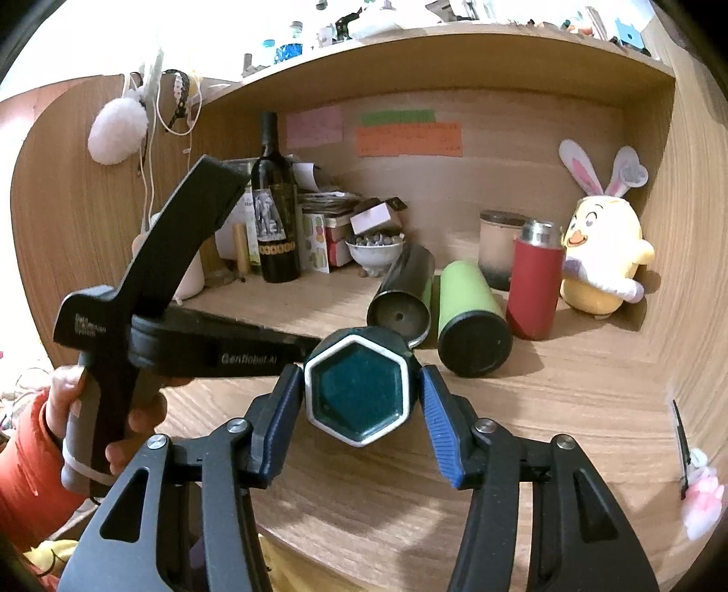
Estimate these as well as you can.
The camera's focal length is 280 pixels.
> depth of the cup at <360, 392>
Reply in plain English.
111 mm or so.
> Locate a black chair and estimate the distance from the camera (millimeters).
I can't see the black chair here.
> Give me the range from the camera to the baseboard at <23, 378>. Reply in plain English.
I can't find the baseboard in this picture.
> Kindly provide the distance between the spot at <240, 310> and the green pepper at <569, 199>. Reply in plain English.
I can't spot any green pepper.
